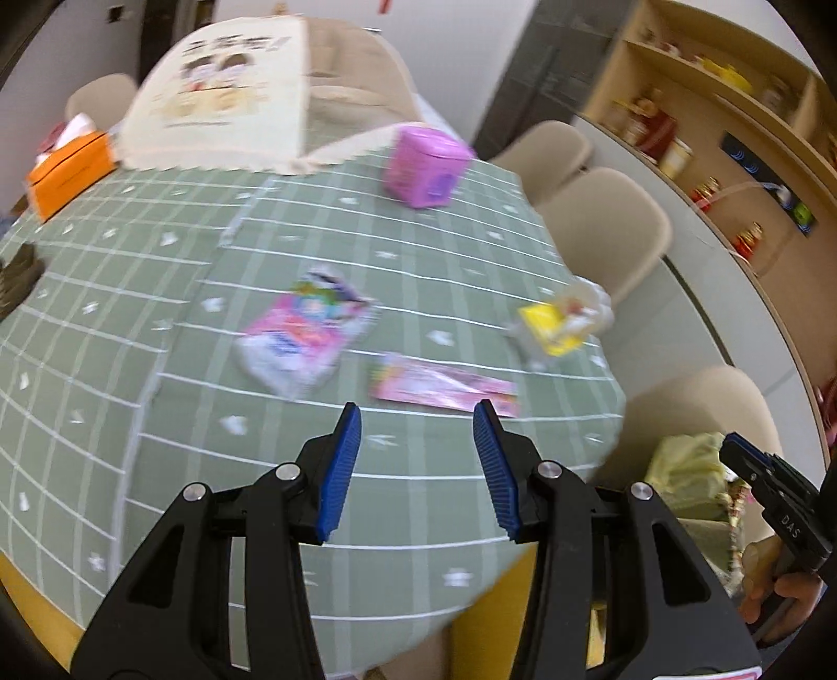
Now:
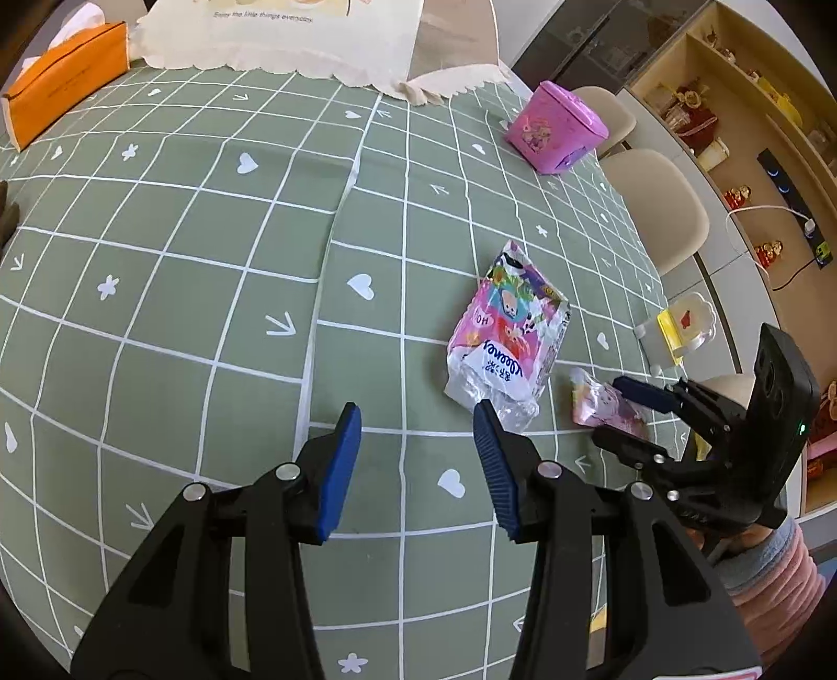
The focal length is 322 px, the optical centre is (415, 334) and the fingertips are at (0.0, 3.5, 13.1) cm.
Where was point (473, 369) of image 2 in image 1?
[257, 347]
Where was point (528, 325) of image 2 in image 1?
[330, 323]
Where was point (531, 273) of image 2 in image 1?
[342, 285]
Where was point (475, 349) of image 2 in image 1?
[259, 336]
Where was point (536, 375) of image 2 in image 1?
[327, 357]
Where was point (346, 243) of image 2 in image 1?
[210, 281]
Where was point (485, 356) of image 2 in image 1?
[266, 340]
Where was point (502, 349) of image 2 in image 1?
[293, 337]
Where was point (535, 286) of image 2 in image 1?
[345, 295]
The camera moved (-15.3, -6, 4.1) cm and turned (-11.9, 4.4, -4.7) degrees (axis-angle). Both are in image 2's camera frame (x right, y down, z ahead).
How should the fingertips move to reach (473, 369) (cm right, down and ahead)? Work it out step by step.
Match in image 1: (257, 347)
Lens distortion: too large to triangulate
Depth by eye: about 15.3 cm
Right of the camera = (x - centre x) * depth / focal length = (473 - 415) * 15.3 / 322 = 2.8 cm
Down from the camera = (y - centre y) * depth / focal length = (369 - 334) * 15.3 / 322 = 1.7 cm
Offset = (right, down, depth) - fingertips = (2.8, 1.7, 15.3) - (0.0, 3.5, 13.1) = (2.8, -1.8, 2.2) cm
Between the fingers? no
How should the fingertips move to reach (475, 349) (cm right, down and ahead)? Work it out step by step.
Match in image 1: (259, 336)
Lens distortion: small
With the camera's turn undone = (259, 336) rotated by (11.9, -4.4, 4.7) degrees = (226, 252)
Parallax in x = 226 - 475 = -249 px
Pixels from centre = 226 - 415 = -189 px
Depth = (focal length * move right - pixels from centre * move ahead) / parallax = (322 * (-15.3) - (-189) * 4.1) / (-249) = (-4926.6 - (-774.9)) / (-249) = -4151.7 / (-249) = 16.7 cm
Right of the camera = (x - centre x) * depth / focal length = (475 - 415) * 16.7 / 322 = 3.1 cm
Down from the camera = (y - centre y) * depth / focal length = (349 - 334) * 16.7 / 322 = 0.8 cm
Offset = (right, down, depth) - fingertips = (3.1, 0.8, 16.7) - (0.0, 3.5, 13.1) = (3.1, -2.7, 3.6) cm
Between the fingers? no
